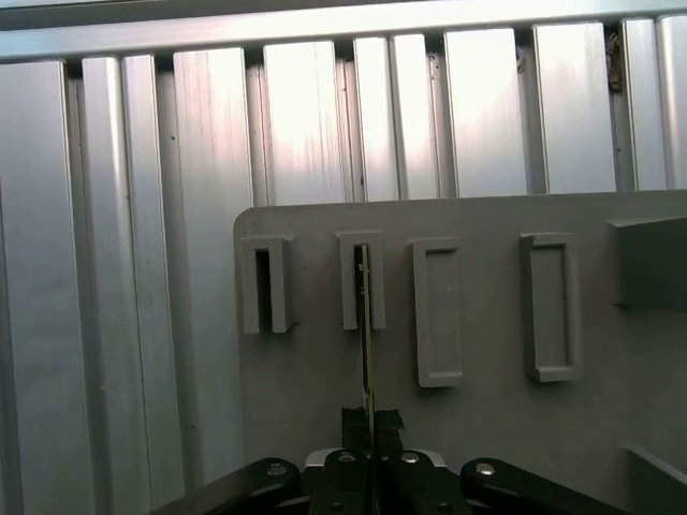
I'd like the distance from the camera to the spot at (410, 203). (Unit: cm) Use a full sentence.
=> From the lens, the spot at (410, 203) is about 17.7 centimetres away.
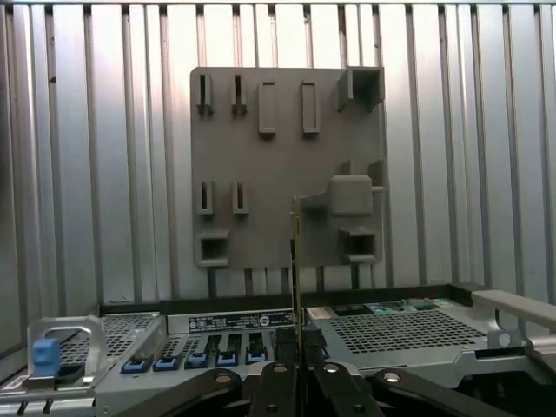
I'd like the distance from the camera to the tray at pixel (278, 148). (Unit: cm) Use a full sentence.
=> From the lens, the tray at pixel (278, 148) is about 37.3 centimetres away.
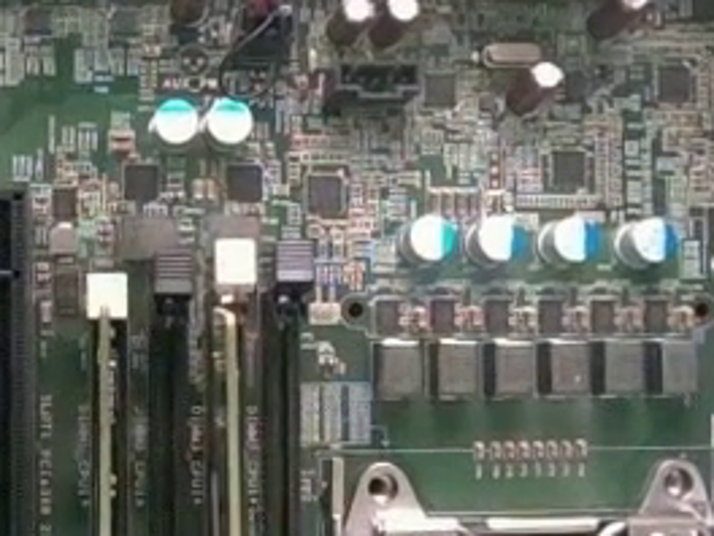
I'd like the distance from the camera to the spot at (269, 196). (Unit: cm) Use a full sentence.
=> From the lens, the spot at (269, 196) is about 19.7 centimetres away.
